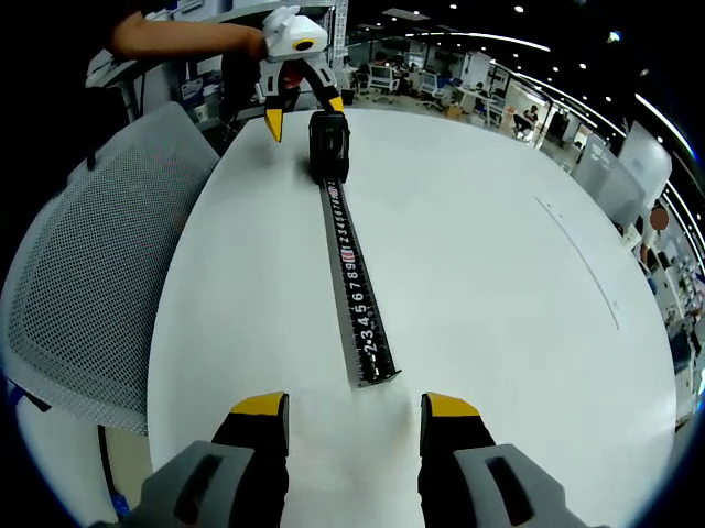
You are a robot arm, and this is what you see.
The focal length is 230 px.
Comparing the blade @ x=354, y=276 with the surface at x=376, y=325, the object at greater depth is the blade @ x=354, y=276.
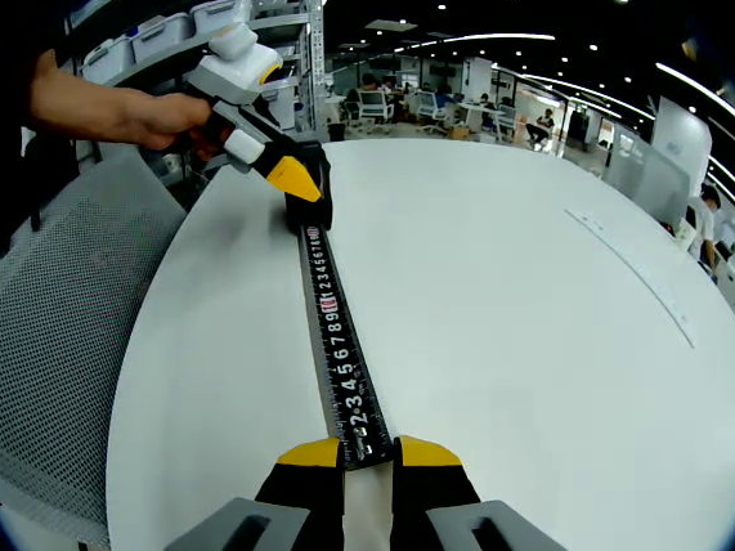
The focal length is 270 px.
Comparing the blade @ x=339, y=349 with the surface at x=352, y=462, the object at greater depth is the blade @ x=339, y=349.
